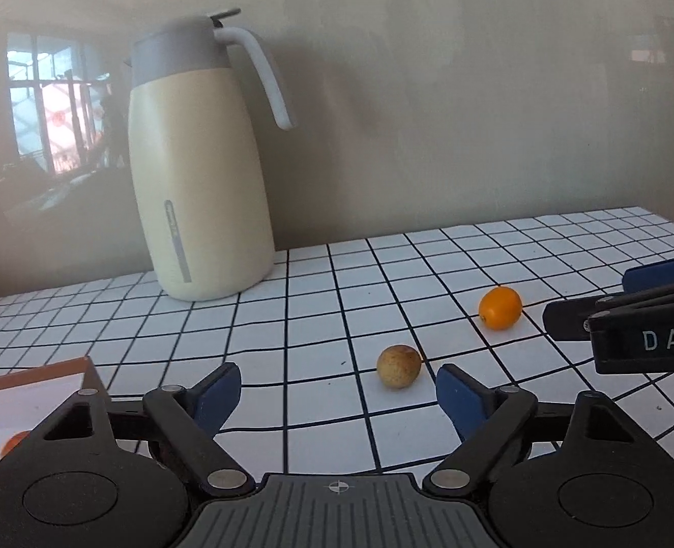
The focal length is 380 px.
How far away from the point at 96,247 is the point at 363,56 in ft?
1.42

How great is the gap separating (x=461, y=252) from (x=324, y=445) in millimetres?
272

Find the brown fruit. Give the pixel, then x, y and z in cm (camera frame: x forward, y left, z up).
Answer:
[399, 366], at (21.5, -3.6, -5.3)

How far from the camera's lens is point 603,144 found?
1.514 feet

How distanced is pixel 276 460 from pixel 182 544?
0.500ft

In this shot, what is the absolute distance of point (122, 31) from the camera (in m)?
0.35

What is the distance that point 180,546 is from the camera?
42 mm

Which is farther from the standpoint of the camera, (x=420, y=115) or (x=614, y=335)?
(x=420, y=115)

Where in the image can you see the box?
(14, 386)

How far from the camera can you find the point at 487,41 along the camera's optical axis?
0.40 meters

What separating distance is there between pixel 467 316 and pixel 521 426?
21.8cm

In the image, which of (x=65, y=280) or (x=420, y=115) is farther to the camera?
(x=65, y=280)

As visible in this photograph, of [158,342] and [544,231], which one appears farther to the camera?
[544,231]

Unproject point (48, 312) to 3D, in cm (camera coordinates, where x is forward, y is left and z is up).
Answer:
(36.7, 35.2, -4.5)

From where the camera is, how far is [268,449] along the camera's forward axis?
0.624 feet

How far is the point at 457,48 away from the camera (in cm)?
40.2

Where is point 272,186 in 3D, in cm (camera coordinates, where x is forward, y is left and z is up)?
(45.3, 7.9, 10.7)

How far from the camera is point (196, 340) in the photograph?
29.6 centimetres

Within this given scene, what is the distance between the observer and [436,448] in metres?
0.18
